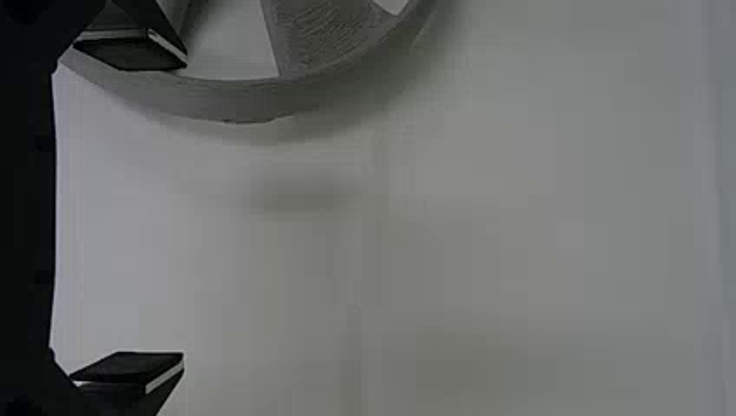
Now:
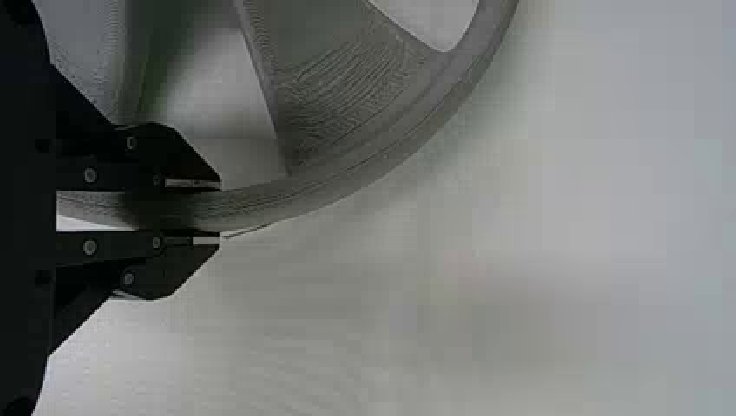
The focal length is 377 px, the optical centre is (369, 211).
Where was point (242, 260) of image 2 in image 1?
[243, 158]
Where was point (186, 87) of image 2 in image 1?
[200, 32]
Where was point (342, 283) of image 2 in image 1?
[319, 175]
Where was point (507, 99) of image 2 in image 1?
[439, 46]
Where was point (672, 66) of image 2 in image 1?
[560, 25]
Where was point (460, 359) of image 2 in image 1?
[411, 233]
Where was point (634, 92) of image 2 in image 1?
[533, 43]
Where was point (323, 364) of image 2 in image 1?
[306, 236]
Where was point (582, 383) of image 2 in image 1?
[505, 253]
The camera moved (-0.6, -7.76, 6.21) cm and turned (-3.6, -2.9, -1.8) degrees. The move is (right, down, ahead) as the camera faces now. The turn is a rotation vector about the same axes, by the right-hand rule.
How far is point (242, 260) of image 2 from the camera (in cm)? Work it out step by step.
In image 1: (243, 158)
Lens distortion: small
Without the rotation = (243, 158) rotated by (3.6, 2.9, 1.8) degrees = (265, 131)
Parallax in y = 131 − 260 = -129 px
Pixels from centre = 131 − 211 = -80 px
Depth = (focal length × move down − pixels from centre × move ahead) / parallax = (377 × (-7.76) − (-80) × 6.21) / (-129) = (-2925.52 − (-496.8)) / (-129) = -2428.72 / (-129) = 18.8 cm
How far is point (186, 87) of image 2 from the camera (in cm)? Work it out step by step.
In image 1: (200, 32)
Lens distortion: small
Without the rotation = (200, 32) rotated by (3.6, 2.9, 1.8) degrees = (223, 1)
Parallax in y = 1 − 87 = -86 px
Pixels from centre = 1 − 211 = -210 px
Depth = (focal length × move down − pixels from centre × move ahead) / parallax = (377 × (-7.76) − (-210) × 6.21) / (-86) = (-2925.52 − (-1304.1)) / (-86) = -1621.42 / (-86) = 18.9 cm
